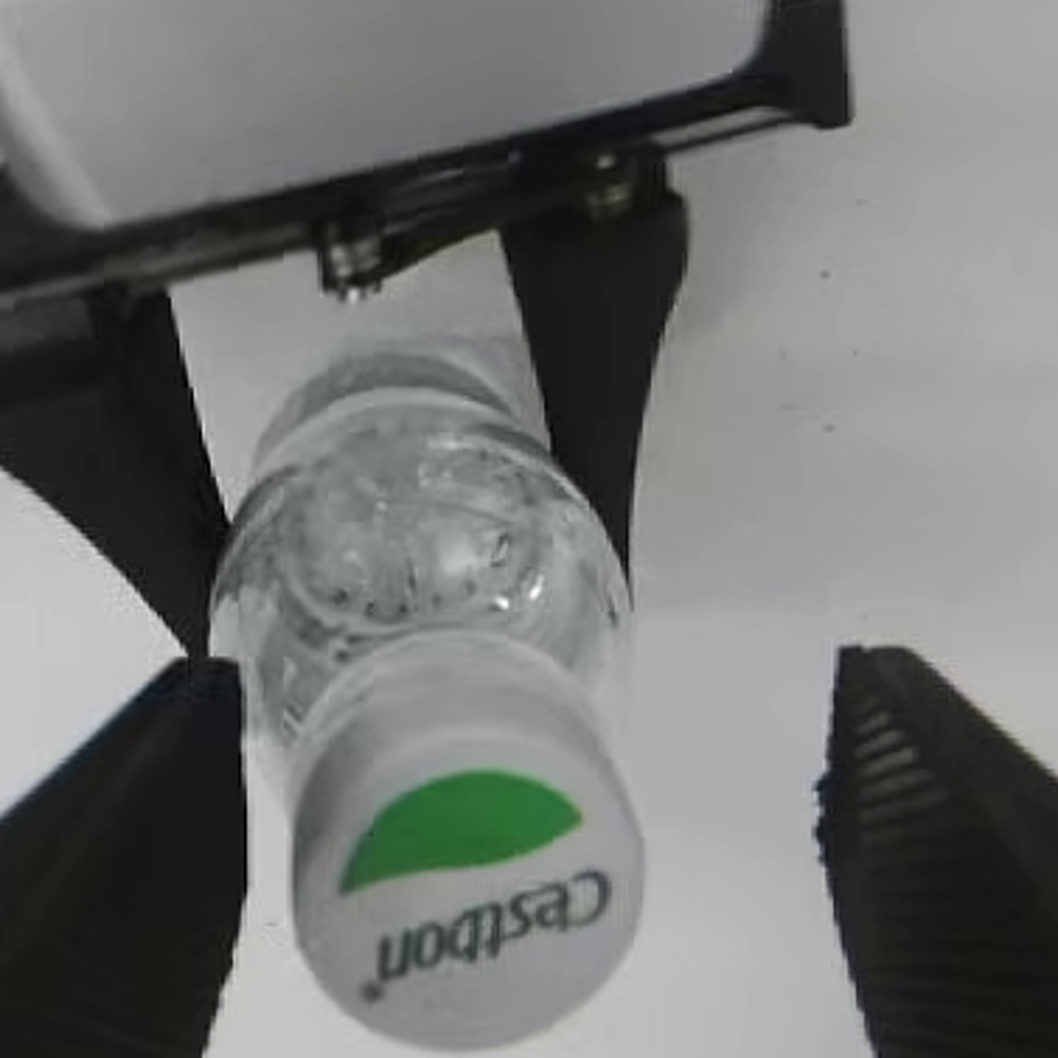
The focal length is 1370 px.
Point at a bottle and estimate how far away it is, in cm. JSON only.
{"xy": [419, 607], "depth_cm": 15.7}
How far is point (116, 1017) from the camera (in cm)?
8.7
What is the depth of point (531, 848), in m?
0.117
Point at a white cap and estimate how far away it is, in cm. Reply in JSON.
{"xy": [470, 857], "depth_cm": 11.6}
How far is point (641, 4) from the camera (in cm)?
11.3
